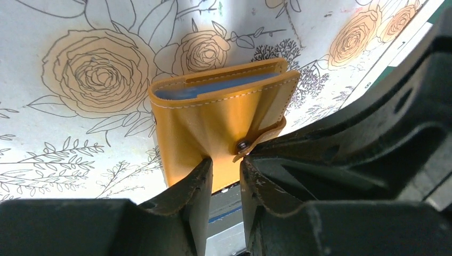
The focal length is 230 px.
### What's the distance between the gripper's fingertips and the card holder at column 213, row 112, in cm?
5.0

